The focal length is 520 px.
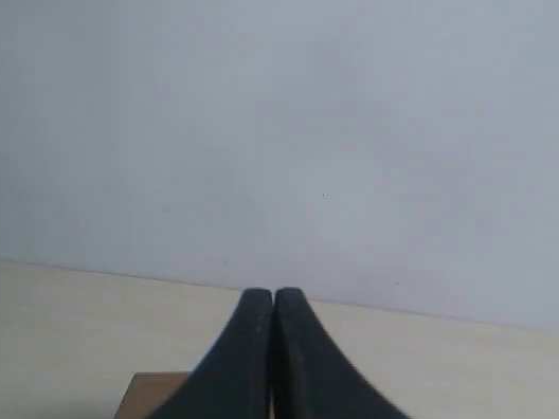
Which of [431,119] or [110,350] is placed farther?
[110,350]

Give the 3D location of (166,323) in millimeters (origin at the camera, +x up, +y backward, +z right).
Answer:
(-155, -723, -154)

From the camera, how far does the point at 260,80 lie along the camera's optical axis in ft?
1.982

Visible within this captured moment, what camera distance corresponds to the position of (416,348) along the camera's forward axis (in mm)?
643

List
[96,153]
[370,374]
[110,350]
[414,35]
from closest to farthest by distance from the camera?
1. [414,35]
2. [370,374]
3. [110,350]
4. [96,153]

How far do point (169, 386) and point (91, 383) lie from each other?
0.212 meters

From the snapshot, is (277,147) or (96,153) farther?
(96,153)

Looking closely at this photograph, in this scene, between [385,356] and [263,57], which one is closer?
[263,57]

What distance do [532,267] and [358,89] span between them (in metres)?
0.292

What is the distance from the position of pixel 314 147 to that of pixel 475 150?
7.05 inches

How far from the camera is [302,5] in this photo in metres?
0.544

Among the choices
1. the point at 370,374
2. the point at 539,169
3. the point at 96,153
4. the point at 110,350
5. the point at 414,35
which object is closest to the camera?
the point at 414,35

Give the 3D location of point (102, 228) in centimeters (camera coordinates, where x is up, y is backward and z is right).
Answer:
(-2.8, -80.0, -27.1)

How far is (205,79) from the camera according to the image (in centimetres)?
62.7

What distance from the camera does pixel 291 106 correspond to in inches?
23.89

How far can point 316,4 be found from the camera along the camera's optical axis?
539 millimetres

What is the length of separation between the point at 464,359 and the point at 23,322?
0.588 m

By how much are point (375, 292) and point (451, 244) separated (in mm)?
125

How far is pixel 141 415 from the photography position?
1.436ft

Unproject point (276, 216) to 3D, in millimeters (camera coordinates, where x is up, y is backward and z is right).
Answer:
(-9, -694, -4)

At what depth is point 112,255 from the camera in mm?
822

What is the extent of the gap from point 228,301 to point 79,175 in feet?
0.933

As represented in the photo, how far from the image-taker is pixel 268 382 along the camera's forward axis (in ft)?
0.311
